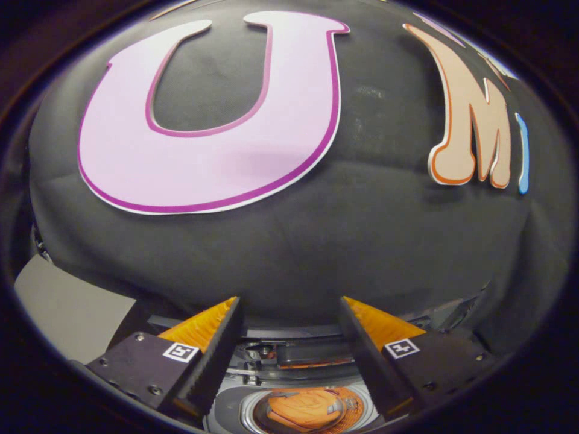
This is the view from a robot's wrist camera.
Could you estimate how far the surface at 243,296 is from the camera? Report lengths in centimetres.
18.8 cm
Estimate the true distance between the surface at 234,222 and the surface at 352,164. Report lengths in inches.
4.3 in
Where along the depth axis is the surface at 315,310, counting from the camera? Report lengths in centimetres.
21.2 cm
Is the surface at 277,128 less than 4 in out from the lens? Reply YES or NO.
NO
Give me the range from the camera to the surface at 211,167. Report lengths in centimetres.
13.5 cm
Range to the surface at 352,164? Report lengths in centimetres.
15.2 cm
